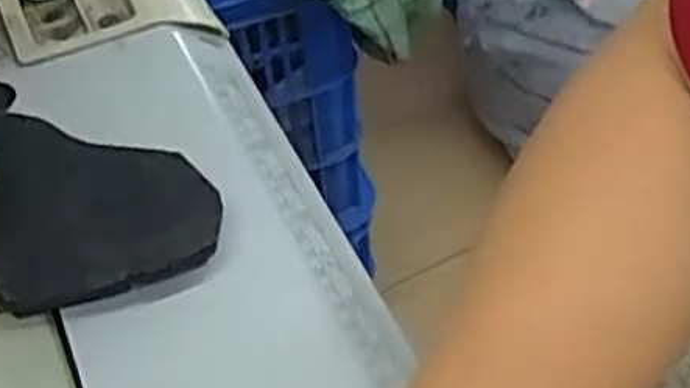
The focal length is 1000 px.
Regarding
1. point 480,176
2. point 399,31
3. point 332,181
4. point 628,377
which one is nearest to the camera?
point 628,377

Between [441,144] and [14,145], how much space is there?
0.94 metres

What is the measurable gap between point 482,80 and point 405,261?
0.25 m

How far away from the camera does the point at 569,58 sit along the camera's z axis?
3.783 ft

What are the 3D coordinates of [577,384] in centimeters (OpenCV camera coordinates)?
(7.0, 5.7, 29.7)

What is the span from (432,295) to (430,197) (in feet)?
0.45

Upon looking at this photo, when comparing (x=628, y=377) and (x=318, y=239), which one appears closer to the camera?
(x=628, y=377)

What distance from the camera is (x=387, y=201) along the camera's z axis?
4.178 ft

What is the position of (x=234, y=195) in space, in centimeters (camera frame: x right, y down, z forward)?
(-4.7, 0.1, 43.3)

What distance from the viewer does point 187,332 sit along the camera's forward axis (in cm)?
39.5

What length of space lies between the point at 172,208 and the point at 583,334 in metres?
0.18

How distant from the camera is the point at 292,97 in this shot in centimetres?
83.5

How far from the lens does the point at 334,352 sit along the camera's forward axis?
0.39 metres

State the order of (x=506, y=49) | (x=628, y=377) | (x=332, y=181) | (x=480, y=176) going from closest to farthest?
1. (x=628, y=377)
2. (x=332, y=181)
3. (x=506, y=49)
4. (x=480, y=176)

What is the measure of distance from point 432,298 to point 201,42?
0.77 m

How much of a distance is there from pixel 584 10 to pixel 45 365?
795 millimetres

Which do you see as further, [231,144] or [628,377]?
[231,144]

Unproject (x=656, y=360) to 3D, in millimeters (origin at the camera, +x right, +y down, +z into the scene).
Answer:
(98, 52, 309)

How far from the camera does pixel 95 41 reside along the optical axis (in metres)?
0.50

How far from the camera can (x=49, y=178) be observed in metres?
0.41

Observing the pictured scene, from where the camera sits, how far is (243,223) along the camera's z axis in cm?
42.6

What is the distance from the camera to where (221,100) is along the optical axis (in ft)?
1.57

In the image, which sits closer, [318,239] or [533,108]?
[318,239]
